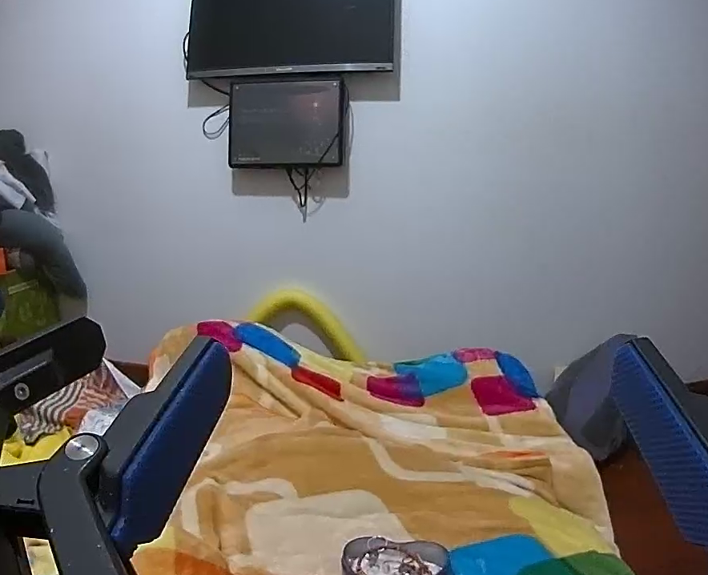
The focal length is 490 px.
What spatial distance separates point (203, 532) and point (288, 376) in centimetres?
45.6

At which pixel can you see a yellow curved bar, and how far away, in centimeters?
[309,312], 170.8 centimeters

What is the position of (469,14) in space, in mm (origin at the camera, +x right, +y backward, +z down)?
(378, -1455, -919)

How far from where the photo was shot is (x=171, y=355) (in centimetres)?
96.4

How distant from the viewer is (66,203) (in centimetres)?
175.7

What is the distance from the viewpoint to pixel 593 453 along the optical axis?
1.402 meters

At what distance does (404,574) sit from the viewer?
40.5cm

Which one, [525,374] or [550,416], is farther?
[525,374]

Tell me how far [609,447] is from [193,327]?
129.2 centimetres

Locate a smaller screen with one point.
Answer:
(288,124)

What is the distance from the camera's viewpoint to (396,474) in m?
0.592

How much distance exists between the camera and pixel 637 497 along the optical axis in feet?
4.049

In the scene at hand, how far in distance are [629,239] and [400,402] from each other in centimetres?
115.2

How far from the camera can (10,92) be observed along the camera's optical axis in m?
1.678

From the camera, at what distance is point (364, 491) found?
0.565 meters

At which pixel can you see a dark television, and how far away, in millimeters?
[291, 12], 1442 millimeters

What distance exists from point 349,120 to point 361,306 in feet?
2.085

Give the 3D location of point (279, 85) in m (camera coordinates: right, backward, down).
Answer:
(-0.254, -1.504, -0.646)

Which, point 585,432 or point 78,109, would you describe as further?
point 78,109
